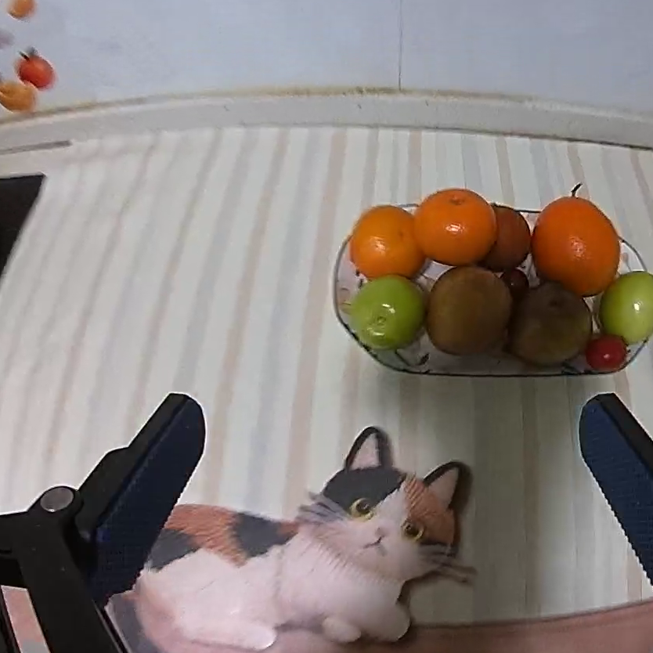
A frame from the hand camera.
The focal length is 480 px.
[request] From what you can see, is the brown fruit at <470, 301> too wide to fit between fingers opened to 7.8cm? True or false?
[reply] false
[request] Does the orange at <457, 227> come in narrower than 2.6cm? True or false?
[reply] false
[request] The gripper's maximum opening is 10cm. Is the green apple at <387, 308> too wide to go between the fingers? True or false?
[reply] false
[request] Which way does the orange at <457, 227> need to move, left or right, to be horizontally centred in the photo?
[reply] left
